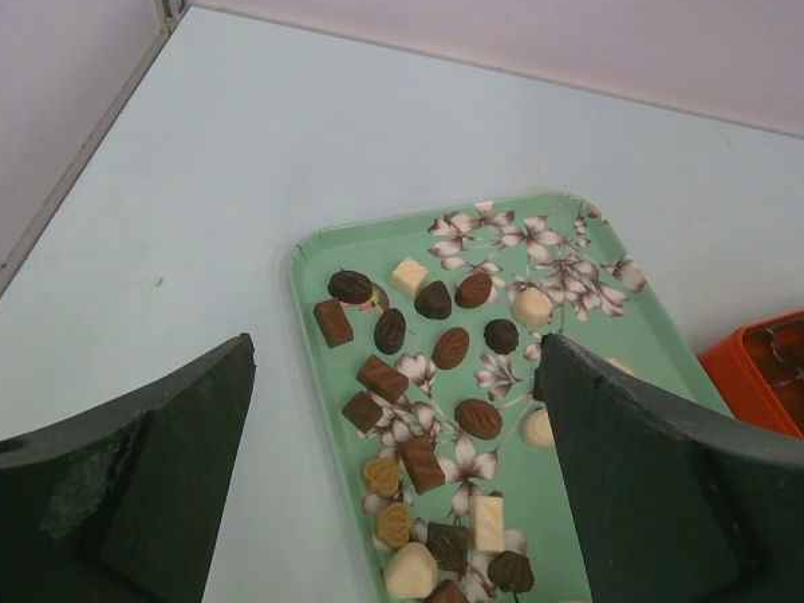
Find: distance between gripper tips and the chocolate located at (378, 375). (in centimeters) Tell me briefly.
Around 23.8 cm to the chocolate located at (378, 375).

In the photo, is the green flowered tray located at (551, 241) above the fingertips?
Yes.

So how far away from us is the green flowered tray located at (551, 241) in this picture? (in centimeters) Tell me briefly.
About 49.6 cm from the camera.

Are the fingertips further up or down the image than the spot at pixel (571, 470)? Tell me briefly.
The fingertips are further up in the image.

